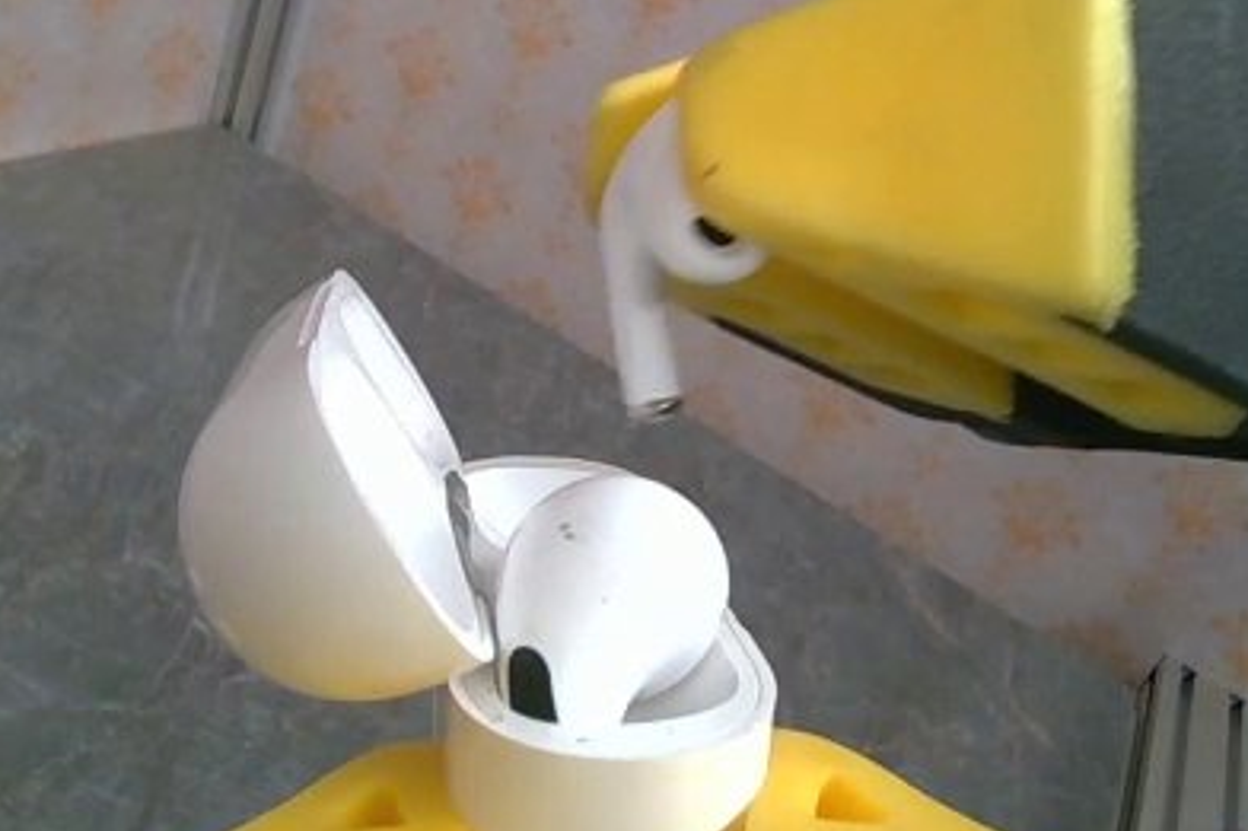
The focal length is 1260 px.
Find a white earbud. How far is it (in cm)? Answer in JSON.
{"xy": [612, 574], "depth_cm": 7.7}
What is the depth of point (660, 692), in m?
0.08
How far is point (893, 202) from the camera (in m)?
0.10
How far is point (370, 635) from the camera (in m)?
0.08
